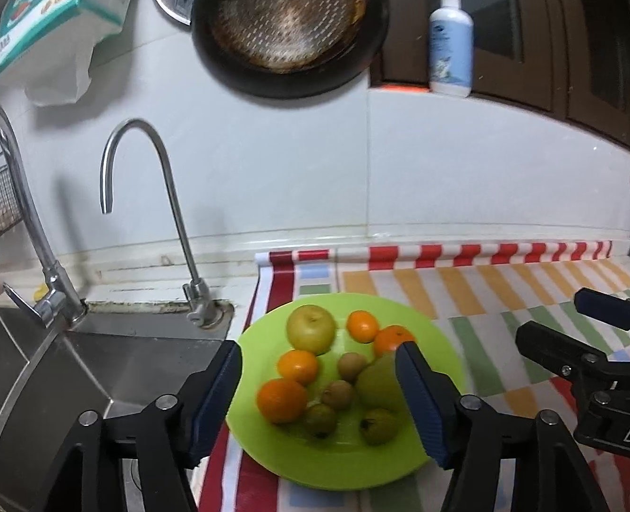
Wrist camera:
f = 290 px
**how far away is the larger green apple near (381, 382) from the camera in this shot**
about 19.9 cm

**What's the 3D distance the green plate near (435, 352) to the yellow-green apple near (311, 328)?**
about 12.3 cm

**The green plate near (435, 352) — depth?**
about 25.4 cm

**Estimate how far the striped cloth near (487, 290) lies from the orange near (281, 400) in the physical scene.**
about 31.3 cm

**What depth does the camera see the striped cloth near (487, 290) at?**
about 35.2 cm

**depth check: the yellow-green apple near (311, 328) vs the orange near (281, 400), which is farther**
the yellow-green apple

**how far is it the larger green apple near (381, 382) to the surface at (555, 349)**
about 13.3 cm

